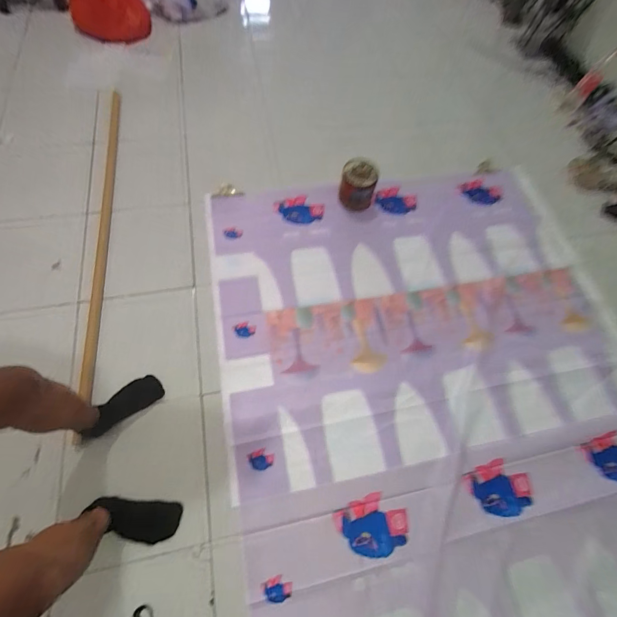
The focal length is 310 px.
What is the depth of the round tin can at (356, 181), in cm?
131.8
